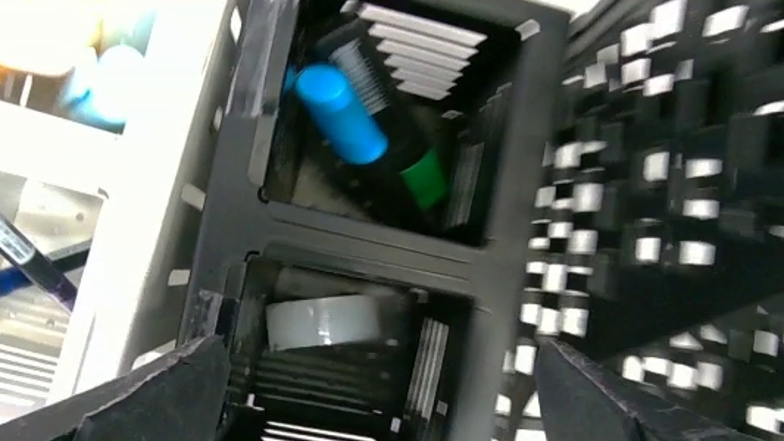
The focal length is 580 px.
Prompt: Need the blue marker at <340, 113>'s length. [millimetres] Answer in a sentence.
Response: Judging from the image, the blue marker at <340, 113> is about 42 mm long.

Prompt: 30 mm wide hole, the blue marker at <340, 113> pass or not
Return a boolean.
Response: True

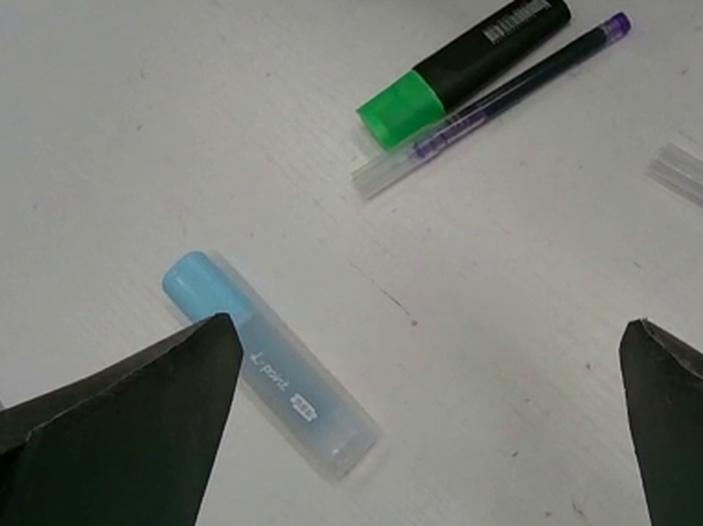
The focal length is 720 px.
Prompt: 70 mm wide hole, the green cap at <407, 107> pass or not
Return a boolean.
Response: True

